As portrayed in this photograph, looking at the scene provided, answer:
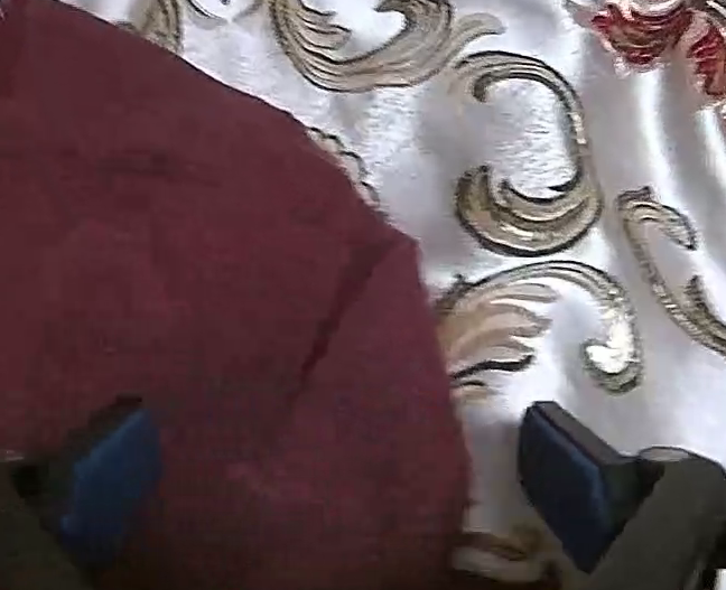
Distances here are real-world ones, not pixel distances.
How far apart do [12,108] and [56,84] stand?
0.014 m

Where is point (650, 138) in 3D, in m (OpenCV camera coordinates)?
(0.085, -0.045, 0.233)

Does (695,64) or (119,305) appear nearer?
(119,305)

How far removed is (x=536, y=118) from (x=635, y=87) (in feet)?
0.130

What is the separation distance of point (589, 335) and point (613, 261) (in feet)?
0.084

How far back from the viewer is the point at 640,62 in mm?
243

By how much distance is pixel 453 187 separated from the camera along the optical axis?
223 mm

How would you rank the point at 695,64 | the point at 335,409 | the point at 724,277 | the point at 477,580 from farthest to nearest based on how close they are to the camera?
1. the point at 695,64
2. the point at 724,277
3. the point at 335,409
4. the point at 477,580

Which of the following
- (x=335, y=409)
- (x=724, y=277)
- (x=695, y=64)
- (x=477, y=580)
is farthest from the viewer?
(x=695, y=64)

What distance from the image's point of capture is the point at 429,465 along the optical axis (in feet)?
0.540

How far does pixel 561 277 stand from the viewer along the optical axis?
7.86 inches

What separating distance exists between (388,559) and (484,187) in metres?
0.107

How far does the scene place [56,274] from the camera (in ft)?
0.584

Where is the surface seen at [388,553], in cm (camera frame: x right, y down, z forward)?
(0.5, 4.9, 15.2)

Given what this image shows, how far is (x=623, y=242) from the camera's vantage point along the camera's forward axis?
21.0 cm

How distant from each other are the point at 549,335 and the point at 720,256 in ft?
0.211

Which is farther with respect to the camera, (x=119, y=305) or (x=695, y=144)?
(x=695, y=144)

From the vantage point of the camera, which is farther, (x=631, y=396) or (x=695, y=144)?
(x=695, y=144)

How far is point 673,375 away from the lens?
191 mm

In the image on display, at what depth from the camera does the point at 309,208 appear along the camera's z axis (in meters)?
0.205

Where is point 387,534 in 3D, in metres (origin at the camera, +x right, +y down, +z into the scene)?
(0.005, 0.046, 0.154)

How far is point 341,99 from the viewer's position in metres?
0.250

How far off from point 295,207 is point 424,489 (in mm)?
80
